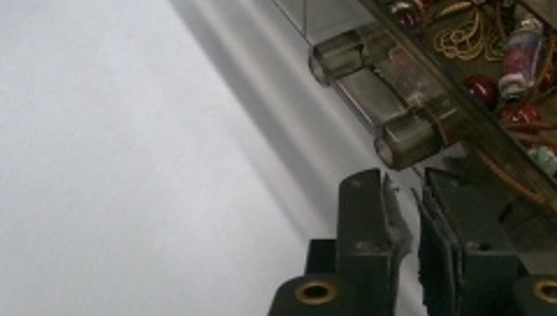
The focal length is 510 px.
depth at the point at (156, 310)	14 centimeters
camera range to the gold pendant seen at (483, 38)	19 centimeters
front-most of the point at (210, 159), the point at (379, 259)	the point at (379, 259)
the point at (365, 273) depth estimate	7 centimeters
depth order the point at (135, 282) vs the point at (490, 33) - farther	the point at (490, 33)
